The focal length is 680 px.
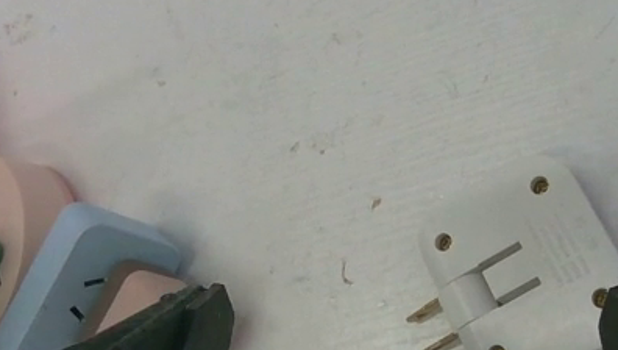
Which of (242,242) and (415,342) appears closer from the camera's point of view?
(415,342)

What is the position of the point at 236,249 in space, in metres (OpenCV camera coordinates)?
(-0.028, 0.030, 0.283)

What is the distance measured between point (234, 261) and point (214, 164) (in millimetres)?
45

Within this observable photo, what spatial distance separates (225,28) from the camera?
0.32 m

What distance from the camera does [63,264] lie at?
0.27 meters

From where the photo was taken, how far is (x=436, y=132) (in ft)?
0.81

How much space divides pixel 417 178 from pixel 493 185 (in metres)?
0.04

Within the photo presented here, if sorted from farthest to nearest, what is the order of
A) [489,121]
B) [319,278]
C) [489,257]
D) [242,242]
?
[242,242], [319,278], [489,121], [489,257]

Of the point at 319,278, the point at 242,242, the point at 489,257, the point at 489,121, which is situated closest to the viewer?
the point at 489,257

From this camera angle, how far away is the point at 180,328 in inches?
4.99

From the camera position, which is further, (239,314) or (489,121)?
(239,314)

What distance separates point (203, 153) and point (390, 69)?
0.303 feet

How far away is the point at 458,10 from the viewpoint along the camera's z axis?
0.836 ft

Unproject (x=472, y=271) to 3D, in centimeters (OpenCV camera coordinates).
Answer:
(5.2, 3.1, 21.2)

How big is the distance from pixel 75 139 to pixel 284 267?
144 millimetres

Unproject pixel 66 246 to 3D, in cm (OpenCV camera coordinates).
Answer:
(-8.8, 2.7, 26.7)

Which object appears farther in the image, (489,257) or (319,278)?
(319,278)

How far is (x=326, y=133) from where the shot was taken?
10.75 inches

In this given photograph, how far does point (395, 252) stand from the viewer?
0.796 feet

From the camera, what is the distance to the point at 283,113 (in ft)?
0.94

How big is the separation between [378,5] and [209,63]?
0.09 meters

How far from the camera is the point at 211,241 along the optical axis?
0.29m

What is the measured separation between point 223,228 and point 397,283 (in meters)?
0.08
